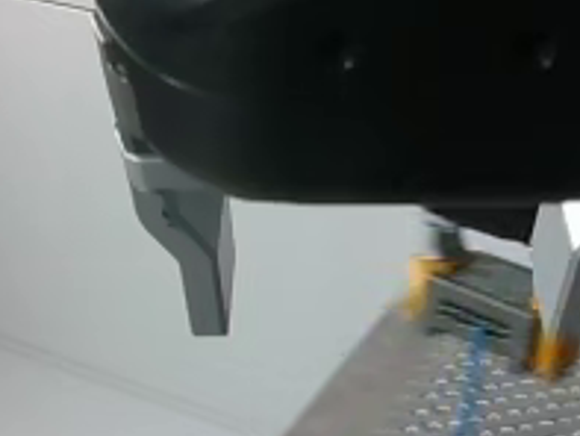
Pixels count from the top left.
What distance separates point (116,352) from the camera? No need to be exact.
166 centimetres

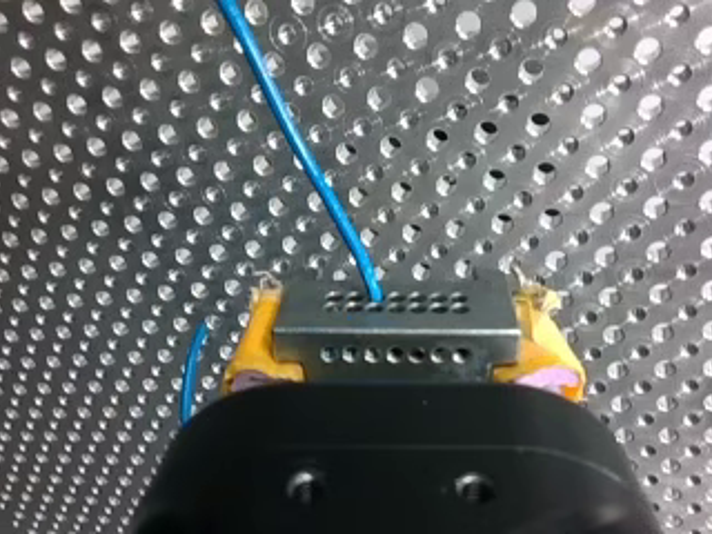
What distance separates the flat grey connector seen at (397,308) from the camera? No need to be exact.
12 centimetres

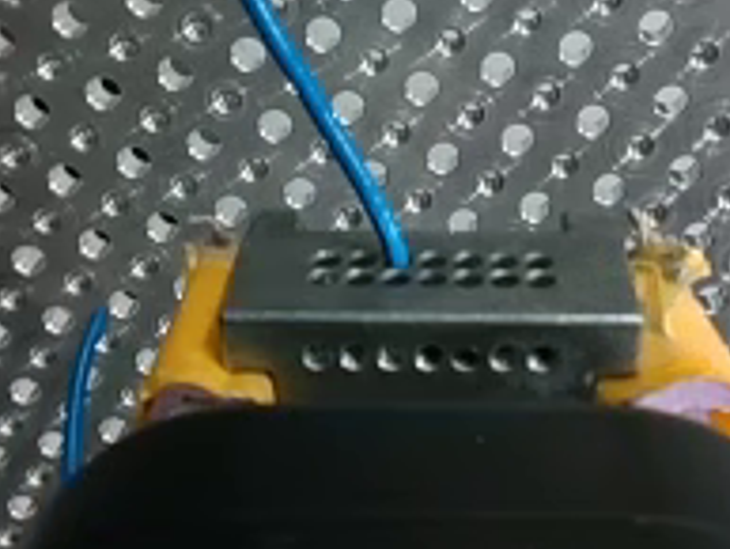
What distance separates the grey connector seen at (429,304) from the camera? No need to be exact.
11 centimetres

